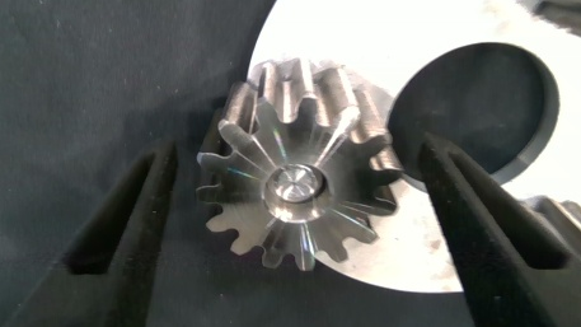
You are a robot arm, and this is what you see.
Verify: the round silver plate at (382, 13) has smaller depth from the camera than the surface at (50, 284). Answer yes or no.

no

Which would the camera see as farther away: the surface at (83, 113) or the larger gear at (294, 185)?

the surface at (83, 113)

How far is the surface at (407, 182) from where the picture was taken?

Somewhere near 13.6 centimeters.

